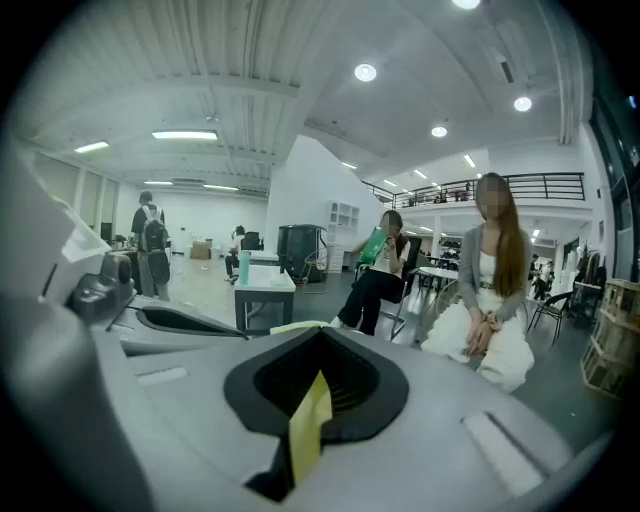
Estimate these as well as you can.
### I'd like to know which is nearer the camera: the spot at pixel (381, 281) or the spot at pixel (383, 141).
the spot at pixel (381, 281)

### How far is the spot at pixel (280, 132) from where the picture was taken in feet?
7.0ft

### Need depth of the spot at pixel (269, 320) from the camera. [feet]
3.7ft

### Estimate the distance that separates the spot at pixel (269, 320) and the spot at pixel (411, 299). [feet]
7.4ft

